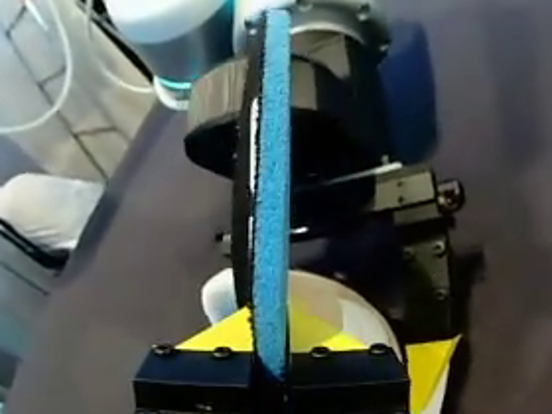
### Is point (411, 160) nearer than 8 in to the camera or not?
No.

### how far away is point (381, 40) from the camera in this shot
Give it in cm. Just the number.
22.5

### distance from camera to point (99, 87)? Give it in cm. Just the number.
208.6

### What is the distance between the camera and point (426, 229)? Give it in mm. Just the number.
169

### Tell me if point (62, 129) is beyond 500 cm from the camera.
No.

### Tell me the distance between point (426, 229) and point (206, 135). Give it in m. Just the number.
0.100

